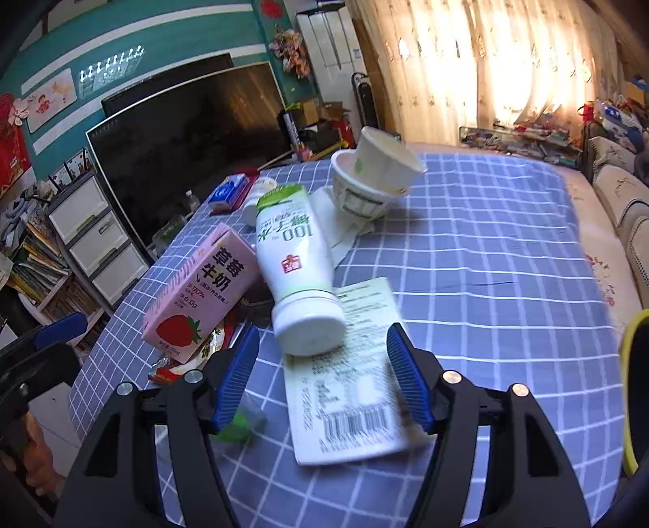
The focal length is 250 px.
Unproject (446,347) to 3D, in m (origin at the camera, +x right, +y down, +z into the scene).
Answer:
(0.085, 0.056, 0.150)

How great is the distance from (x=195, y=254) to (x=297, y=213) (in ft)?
0.321

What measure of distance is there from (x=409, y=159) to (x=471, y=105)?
2539mm

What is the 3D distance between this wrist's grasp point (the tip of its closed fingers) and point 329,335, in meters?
0.004

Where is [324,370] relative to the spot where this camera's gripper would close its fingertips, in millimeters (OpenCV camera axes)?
(0, 23, 4)

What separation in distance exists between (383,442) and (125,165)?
1597 millimetres

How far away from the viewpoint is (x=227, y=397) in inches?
2.79

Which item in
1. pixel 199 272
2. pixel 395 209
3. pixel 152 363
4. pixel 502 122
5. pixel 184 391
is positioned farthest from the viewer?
pixel 502 122

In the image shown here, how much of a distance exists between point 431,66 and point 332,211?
2.616 metres

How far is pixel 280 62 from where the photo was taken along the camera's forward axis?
1.720 metres

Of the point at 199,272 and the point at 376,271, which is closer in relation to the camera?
the point at 199,272

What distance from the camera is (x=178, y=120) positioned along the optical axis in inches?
46.30

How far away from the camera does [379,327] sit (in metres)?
0.144

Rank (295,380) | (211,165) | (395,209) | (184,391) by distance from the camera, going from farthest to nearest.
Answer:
(211,165)
(395,209)
(295,380)
(184,391)

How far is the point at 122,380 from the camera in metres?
0.190

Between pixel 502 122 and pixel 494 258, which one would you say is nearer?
pixel 494 258

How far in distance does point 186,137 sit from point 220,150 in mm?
274

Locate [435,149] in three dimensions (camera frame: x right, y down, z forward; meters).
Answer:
(1.049, -1.082, 1.980)

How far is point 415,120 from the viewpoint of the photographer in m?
2.212

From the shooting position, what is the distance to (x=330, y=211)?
29.4cm

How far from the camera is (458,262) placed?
0.661 feet

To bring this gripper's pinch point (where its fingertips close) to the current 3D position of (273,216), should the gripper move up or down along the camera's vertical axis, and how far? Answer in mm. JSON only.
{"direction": "up", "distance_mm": 73}

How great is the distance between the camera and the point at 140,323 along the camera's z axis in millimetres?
258

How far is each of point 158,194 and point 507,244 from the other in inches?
63.46

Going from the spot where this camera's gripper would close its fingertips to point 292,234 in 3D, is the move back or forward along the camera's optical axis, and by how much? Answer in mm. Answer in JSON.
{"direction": "forward", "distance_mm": 33}

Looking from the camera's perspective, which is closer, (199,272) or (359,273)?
(199,272)

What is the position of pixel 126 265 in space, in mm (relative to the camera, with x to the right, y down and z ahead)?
(-1017, -3, 1007)
